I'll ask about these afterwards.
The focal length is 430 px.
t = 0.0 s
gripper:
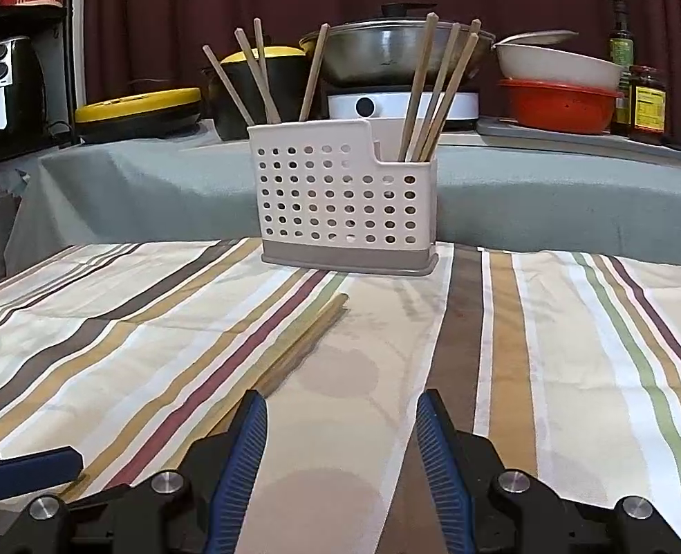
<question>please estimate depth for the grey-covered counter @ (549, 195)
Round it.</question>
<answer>48 centimeters.</answer>
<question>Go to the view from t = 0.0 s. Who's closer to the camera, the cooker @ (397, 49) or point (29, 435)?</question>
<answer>Point (29, 435).</answer>
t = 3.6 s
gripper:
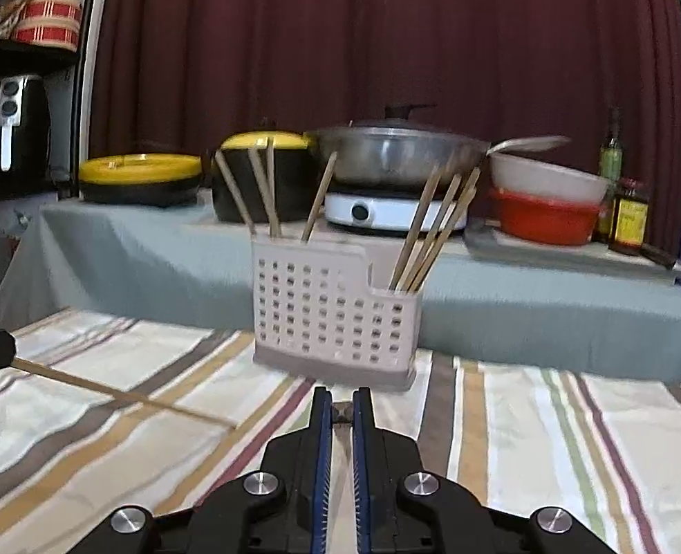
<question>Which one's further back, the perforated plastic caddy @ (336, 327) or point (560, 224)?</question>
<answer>Point (560, 224).</answer>
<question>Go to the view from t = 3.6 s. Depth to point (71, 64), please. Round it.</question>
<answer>101 centimeters.</answer>
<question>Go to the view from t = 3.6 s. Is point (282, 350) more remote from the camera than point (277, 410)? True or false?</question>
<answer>True.</answer>
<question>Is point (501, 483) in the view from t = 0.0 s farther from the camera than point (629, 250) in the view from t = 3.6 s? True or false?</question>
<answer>False.</answer>
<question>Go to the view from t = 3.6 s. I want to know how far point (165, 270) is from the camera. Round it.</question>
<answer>68 centimeters.</answer>
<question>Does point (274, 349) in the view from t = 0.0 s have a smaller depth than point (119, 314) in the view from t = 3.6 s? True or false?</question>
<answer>True.</answer>
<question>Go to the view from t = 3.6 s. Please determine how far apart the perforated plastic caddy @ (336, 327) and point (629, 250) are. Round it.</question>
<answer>54 centimeters.</answer>
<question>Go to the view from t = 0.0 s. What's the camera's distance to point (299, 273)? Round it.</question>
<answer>43 centimeters.</answer>
